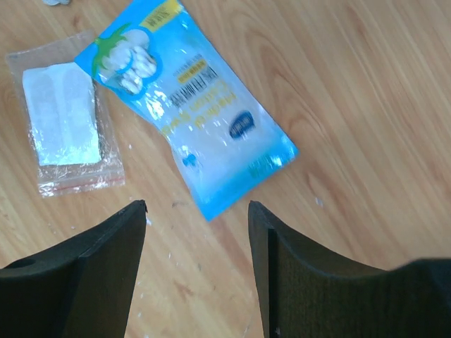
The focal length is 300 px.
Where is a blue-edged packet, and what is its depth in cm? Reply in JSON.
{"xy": [153, 59], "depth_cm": 23.4}
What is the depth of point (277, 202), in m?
0.258
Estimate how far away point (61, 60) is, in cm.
26.3
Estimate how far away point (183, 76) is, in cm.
23.5
